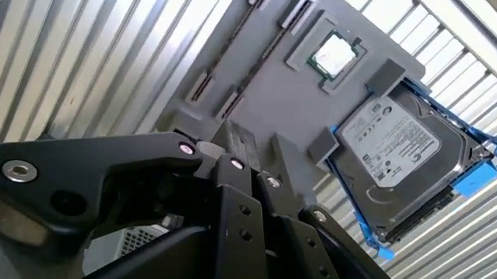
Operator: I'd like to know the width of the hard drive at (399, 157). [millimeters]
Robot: 101 millimetres
